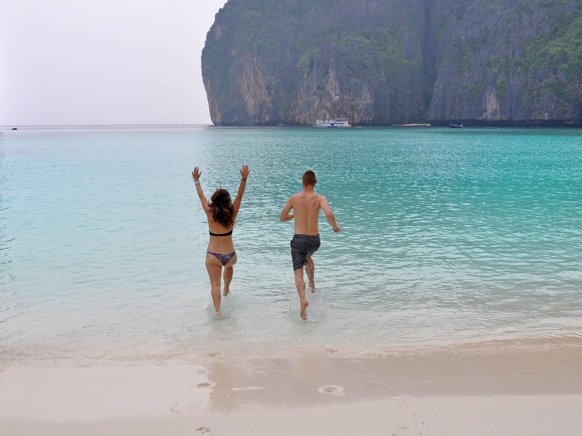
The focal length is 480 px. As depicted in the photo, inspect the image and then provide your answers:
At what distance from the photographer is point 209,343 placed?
18.3 feet

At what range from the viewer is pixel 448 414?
12.9 feet

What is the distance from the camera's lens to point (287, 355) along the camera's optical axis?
17.1 feet

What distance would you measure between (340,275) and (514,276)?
2.95m

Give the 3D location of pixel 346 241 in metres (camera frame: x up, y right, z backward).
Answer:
(-0.53, 1.24, -10.81)

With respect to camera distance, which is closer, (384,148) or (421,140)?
(384,148)

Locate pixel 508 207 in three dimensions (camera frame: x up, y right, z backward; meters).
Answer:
(0.35, 6.94, -15.26)

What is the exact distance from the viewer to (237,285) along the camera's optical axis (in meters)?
7.83

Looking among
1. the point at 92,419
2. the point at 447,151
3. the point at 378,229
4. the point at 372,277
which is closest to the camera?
the point at 92,419

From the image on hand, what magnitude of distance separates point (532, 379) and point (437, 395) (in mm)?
1055

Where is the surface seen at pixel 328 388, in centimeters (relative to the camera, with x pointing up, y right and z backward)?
(-155, 34, -439)

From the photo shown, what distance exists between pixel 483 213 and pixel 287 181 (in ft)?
34.9

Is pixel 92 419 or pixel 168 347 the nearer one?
pixel 92 419

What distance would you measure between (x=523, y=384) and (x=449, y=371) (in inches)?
26.0

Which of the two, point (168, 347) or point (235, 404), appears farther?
point (168, 347)

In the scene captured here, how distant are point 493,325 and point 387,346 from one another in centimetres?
160

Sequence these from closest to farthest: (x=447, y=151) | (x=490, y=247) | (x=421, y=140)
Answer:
(x=490, y=247)
(x=447, y=151)
(x=421, y=140)

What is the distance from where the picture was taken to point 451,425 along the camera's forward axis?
375cm

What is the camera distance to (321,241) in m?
11.4

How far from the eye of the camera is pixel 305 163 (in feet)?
109

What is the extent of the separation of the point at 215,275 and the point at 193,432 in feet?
8.96

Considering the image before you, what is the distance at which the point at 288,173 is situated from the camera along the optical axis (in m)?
26.4

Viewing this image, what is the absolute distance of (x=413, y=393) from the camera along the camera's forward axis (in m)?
4.29
